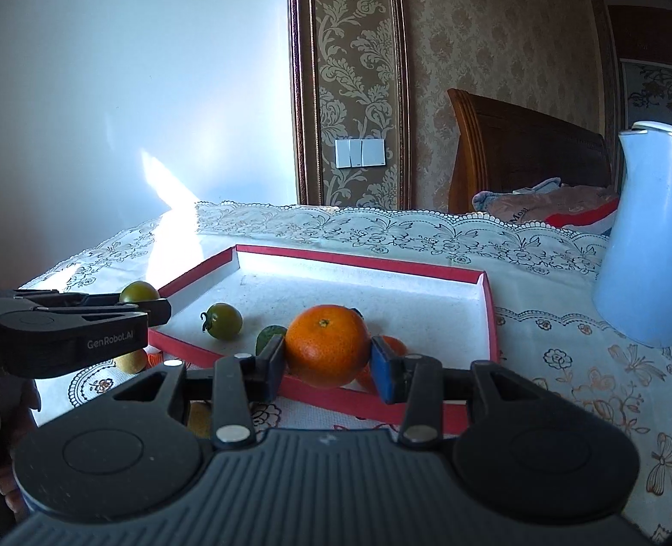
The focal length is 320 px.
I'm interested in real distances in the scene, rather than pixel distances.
Prompt: Could you work out the distance between the spot at (385, 157) and the spot at (377, 366)?
Response: roughly 99.6cm

Prompt: Tell me if the spot at (409, 227) is farther away than the spot at (80, 141).
Response: no

Prompt: Taking the spot at (377, 366) as the closer one, how much farther is the spot at (385, 157)?
Response: It's 89.1cm deeper.

Prompt: How long would a straight line from the spot at (80, 141) to the spot at (225, 109) be?
Response: I get 47.6cm.

Prompt: What's the depth of the spot at (225, 109) in this frame?
Response: It's 81.3cm away.

Prompt: Compute the depth of the spot at (288, 285) in camera coordinates.
Response: Estimated at 37.5cm.

